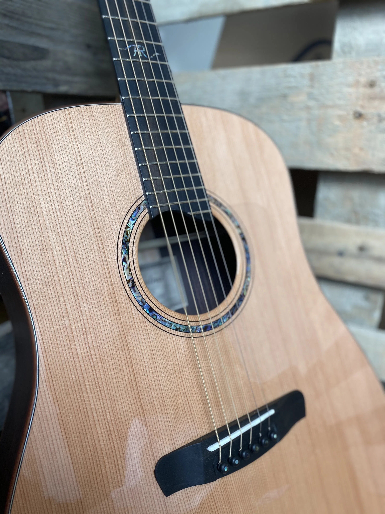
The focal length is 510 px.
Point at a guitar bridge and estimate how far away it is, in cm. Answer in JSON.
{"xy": [208, 446], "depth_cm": 42.0}
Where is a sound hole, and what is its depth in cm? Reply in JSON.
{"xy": [188, 260], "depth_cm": 49.1}
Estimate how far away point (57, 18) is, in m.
0.577
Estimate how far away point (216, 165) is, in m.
0.511
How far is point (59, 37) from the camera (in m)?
0.584
